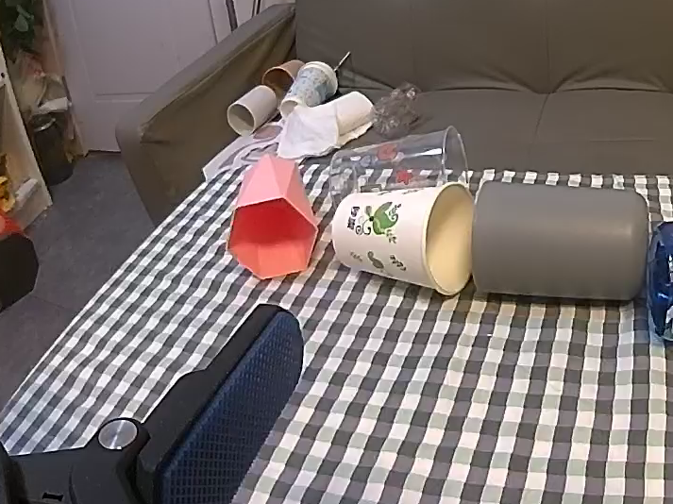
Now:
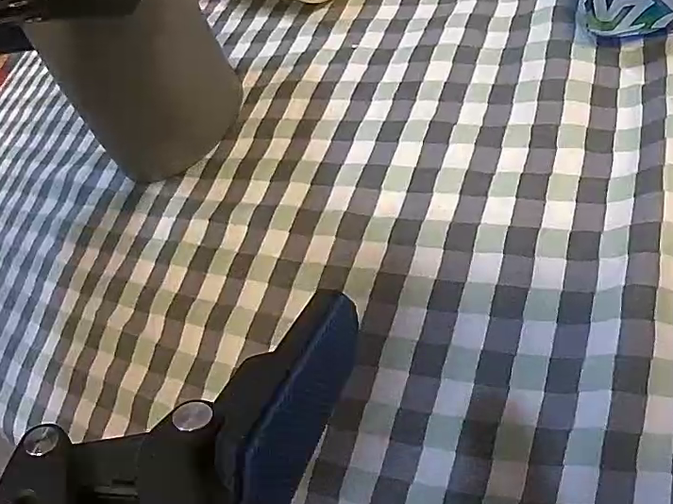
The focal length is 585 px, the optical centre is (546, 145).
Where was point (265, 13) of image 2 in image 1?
[400, 292]
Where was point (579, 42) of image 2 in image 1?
[652, 343]
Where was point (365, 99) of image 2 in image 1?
[507, 376]
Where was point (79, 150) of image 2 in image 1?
hidden
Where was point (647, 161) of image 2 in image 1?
out of view
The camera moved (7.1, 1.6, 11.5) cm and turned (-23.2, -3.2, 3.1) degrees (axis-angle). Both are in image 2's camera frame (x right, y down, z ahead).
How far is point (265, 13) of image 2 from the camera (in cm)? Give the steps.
Same point in image 1: (400, 292)
Lens distortion: too large to triangulate
Depth by eye ≈ 27.4 cm
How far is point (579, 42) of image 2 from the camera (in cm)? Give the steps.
Same point in image 1: (652, 343)
Lens distortion: too large to triangulate
Depth by eye ≈ 22.6 cm
